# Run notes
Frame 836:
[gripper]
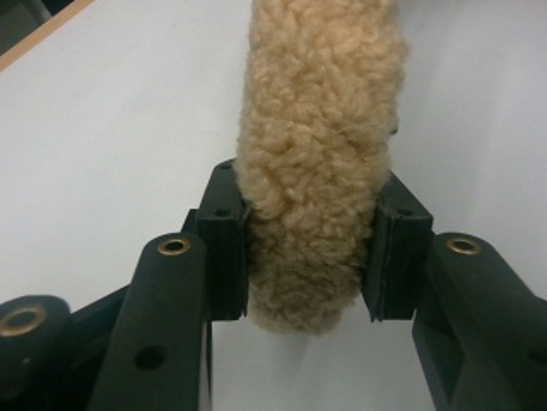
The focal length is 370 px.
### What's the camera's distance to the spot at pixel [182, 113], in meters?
0.266 m

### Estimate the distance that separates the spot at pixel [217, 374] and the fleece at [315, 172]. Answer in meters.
0.105 m

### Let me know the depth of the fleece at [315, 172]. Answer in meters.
0.087 m

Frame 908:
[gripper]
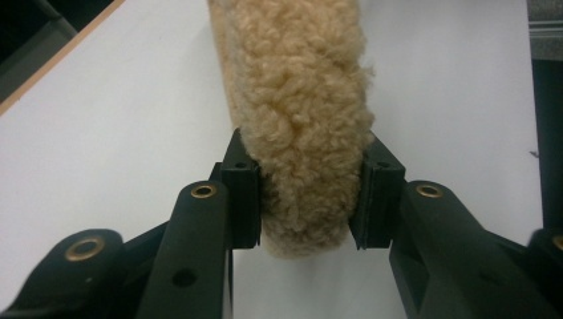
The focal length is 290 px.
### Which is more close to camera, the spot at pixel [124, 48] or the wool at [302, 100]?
the wool at [302, 100]

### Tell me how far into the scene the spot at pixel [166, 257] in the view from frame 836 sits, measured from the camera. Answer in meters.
0.075 m

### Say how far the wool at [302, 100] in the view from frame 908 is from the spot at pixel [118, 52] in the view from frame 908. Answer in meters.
0.373 m

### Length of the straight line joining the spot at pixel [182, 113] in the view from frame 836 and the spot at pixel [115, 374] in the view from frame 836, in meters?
0.237 m

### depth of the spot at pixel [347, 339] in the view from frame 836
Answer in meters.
0.147 m

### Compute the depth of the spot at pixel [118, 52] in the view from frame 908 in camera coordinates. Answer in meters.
0.364 m

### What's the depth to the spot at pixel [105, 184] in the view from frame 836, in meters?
0.238 m

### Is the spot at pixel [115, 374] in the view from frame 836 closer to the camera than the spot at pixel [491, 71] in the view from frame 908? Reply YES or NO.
YES

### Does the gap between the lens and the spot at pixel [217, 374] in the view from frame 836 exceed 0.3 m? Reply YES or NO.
NO

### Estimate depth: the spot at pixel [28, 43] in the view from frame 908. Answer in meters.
1.595 m

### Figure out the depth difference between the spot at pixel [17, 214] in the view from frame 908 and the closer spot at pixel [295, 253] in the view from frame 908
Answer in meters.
0.133 m

